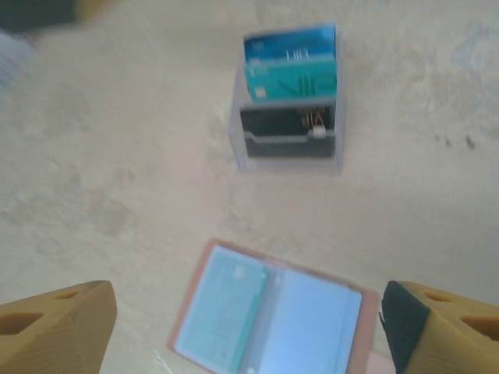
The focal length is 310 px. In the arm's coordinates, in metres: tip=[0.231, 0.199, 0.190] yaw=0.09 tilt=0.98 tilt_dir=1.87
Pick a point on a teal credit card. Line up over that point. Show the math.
Teal credit card: at (215, 330)
Where the gripper would land: (317, 325)
Offset right in the picture ≈ -0.087 m
Offset up in the picture ≈ -0.003 m
Picture right, in the arm's axes = (cos(yaw), sin(yaw)) = (cos(0.09), sin(0.09)) = (0.996, 0.090)
Picture up, in the arm's axes = (-sin(yaw), cos(yaw)) = (-0.090, 0.996)
Move = offset right × picture right + offset up × picture up = -0.087 × (0.996, 0.090) + (-0.003) × (-0.090, 0.996) = (-0.086, -0.011) m
Goal = tip + move = (0.231, 0.199) + (-0.086, -0.011) = (0.145, 0.188) m
Length of the move = √((-0.086)² + (-0.011)²) = 0.087 m
Already lined up (within 0.02 m)? 0.087 ≥ 0.02, so no
